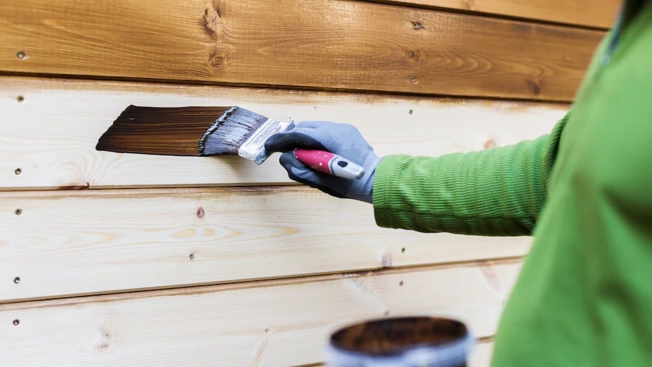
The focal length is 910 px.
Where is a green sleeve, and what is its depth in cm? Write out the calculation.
Pixel: (467, 189)
Opposite edges: (373, 203), (547, 177)
Apparent span = √((547 − 373)² + (203 − 177)²) = 176 px
Actual span ≈ 24.6 cm
Depth = focal length × actual span ÷ apparent span = 910 × 24.6 ÷ 176 = 127.2 cm
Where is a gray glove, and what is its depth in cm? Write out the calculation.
Pixel: (331, 144)
Opposite edges: (272, 135), (372, 175)
Apparent span = √((372 − 272)² + (175 − 135)²) = 108 px
Actual span ≈ 15.3 cm
Depth = focal length × actual span ÷ apparent span = 910 × 15.3 ÷ 108 = 128.9 cm
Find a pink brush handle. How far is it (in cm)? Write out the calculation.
Pixel: (329, 163)
Opposite edges: (294, 152), (364, 174)
Apparent span = √((364 − 294)² + (174 − 152)²) = 73 px
Actual span ≈ 9.9 cm
Depth = focal length × actual span ÷ apparent span = 910 × 9.9 ÷ 73 = 123.4 cm
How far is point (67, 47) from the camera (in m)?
1.260
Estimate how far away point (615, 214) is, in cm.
87.2
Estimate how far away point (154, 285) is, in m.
1.347
